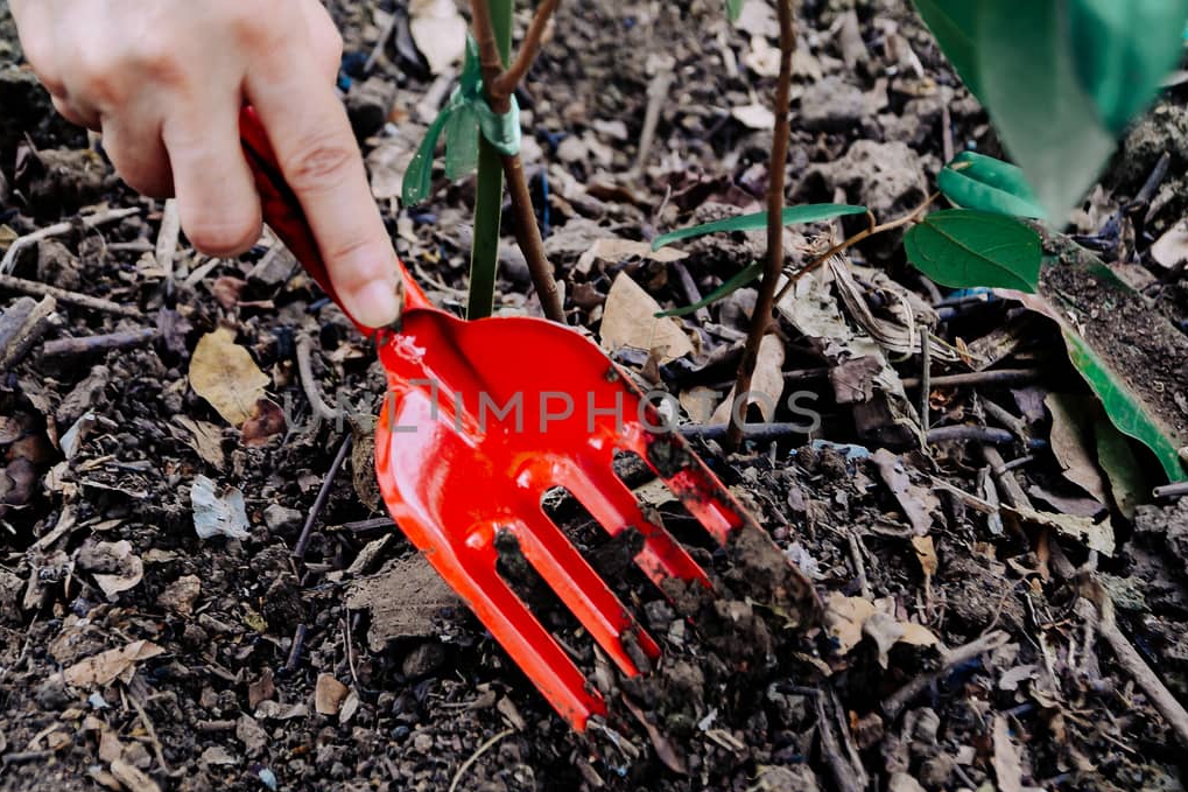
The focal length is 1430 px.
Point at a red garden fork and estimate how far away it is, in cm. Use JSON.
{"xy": [511, 457], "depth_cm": 40.7}
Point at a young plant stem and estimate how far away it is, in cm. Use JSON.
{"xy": [489, 158], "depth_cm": 38.4}
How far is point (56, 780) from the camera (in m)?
0.36
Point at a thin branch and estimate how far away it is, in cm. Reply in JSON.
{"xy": [511, 161], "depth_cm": 38.2}
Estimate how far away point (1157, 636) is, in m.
0.39
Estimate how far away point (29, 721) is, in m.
0.37
